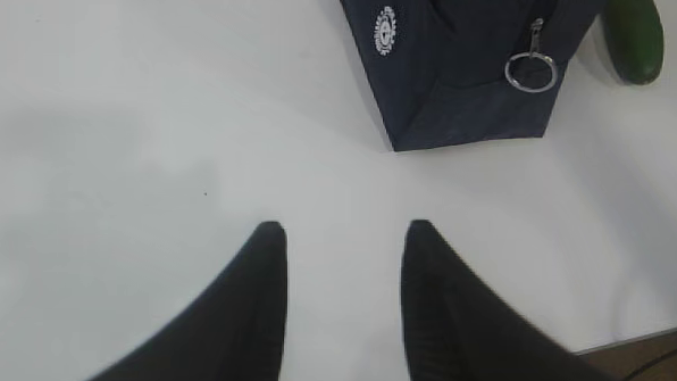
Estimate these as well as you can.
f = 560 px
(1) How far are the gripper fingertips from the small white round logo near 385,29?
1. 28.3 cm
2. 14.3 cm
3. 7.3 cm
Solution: 1
